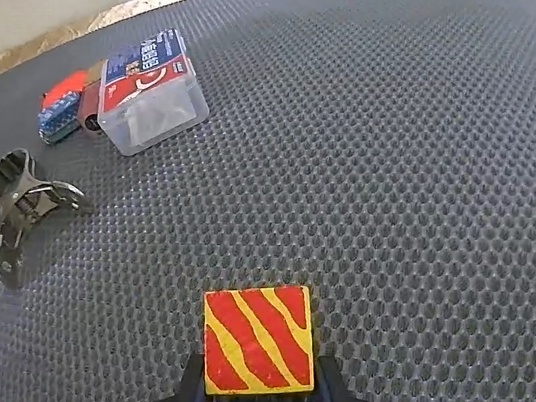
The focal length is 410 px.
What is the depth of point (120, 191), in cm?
22.8
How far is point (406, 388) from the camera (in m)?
0.127
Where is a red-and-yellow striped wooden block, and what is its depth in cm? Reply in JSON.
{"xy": [258, 341], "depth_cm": 11.6}
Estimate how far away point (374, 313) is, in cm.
14.5
